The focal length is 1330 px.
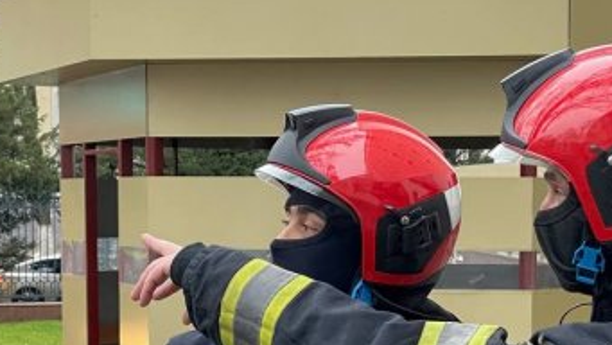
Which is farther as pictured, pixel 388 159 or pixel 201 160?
pixel 201 160

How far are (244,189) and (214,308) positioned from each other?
675cm

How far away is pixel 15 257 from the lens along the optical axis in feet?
87.1

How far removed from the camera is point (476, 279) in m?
8.40

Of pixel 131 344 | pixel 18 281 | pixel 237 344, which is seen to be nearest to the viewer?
pixel 237 344

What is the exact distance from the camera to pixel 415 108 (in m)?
8.57

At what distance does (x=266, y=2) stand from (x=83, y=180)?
113 inches

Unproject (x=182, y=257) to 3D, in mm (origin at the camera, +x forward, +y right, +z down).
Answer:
(2103, -193, 134)

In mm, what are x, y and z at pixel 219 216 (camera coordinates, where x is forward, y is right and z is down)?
(8792, -563, 289)

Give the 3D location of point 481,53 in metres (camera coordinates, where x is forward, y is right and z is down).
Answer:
(8.10, 1.07, -0.73)

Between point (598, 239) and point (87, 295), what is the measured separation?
8895 millimetres

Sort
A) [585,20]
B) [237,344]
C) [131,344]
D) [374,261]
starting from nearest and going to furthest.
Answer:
[237,344], [374,261], [585,20], [131,344]

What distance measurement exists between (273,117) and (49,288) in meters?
18.6

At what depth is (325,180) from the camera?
267cm

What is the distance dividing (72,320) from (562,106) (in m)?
9.26

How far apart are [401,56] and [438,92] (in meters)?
0.43

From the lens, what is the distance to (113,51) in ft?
28.0

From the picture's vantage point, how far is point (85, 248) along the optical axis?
10617 mm

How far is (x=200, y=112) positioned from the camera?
891 centimetres

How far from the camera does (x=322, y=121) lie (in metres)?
2.82

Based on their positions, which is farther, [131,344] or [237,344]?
[131,344]

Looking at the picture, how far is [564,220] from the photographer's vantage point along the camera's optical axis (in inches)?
81.6

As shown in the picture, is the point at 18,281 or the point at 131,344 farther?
the point at 18,281
